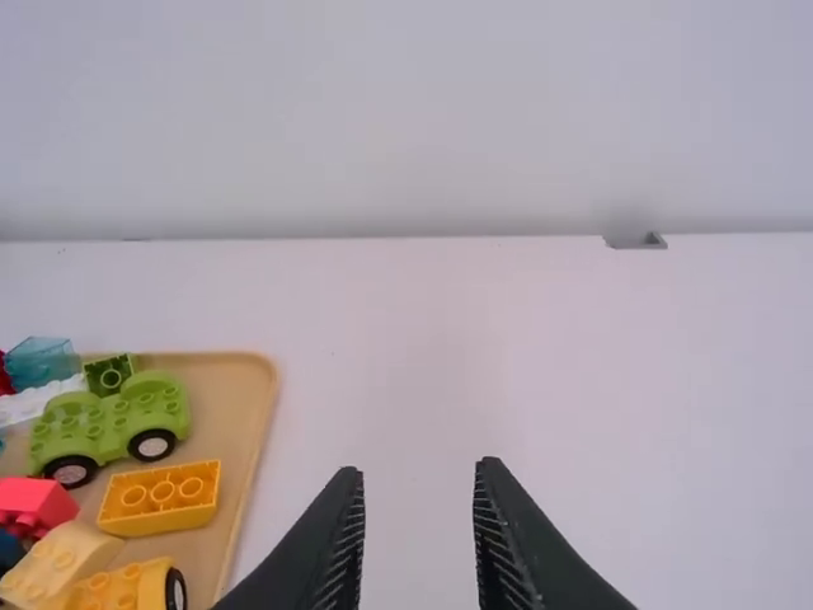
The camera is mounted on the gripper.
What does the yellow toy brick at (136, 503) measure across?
about 38 mm

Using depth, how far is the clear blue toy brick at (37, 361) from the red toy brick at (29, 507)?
about 144 mm

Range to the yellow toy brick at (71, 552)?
about 262 mm

